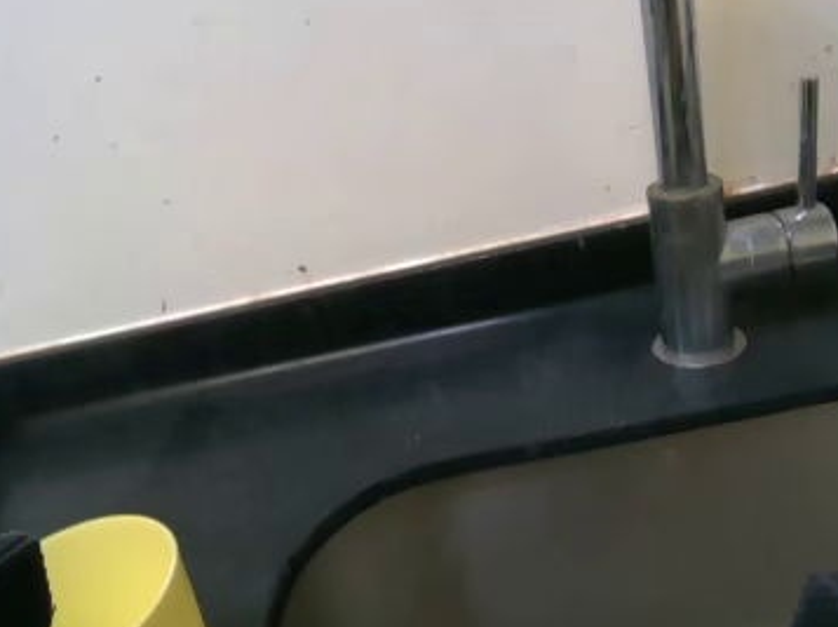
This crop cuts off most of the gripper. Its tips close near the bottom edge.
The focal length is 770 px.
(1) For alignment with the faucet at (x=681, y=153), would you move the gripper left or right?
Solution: That's right.
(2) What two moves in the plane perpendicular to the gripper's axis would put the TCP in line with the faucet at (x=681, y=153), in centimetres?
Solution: Move the gripper 13 centimetres right and 3 centimetres down.
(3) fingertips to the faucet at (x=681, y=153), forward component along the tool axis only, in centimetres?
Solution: Something like 32 centimetres.
